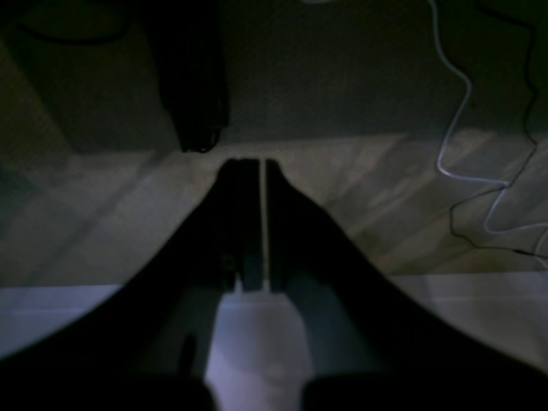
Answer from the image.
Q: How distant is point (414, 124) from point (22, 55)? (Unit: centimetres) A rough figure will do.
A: About 77 centimetres
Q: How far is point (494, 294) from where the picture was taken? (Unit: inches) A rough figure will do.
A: About 47 inches
